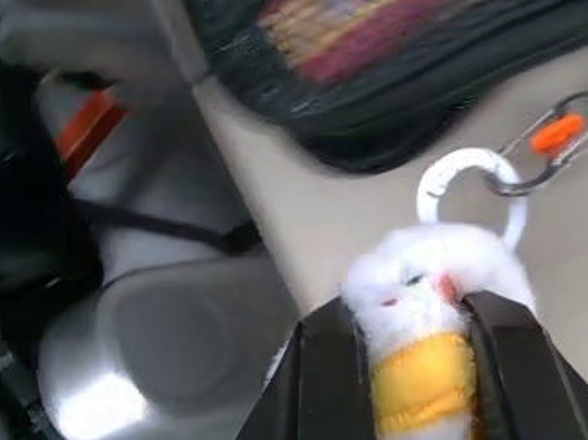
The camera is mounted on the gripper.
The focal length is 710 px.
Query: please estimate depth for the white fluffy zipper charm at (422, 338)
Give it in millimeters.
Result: 80 millimeters
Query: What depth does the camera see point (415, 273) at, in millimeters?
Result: 92 millimeters
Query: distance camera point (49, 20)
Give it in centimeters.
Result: 43.2 centimeters
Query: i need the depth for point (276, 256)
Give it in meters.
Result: 0.190 meters
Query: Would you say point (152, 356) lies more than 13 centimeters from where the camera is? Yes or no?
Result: Yes
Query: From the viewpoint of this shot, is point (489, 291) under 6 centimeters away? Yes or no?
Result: No
